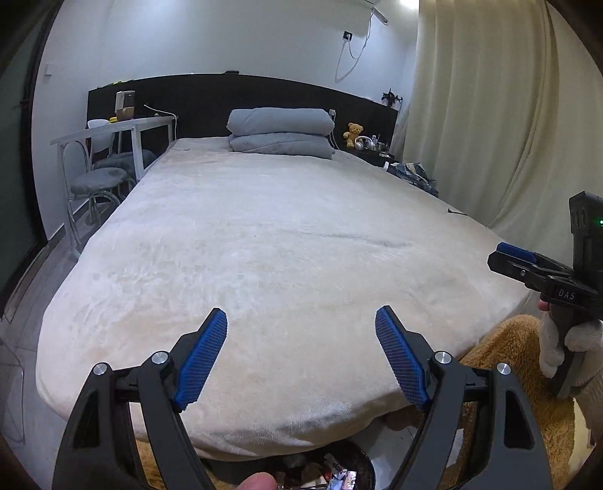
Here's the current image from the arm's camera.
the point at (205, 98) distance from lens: 58.1 in
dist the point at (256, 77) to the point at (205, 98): 18.3 in
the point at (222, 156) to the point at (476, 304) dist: 48.3 in
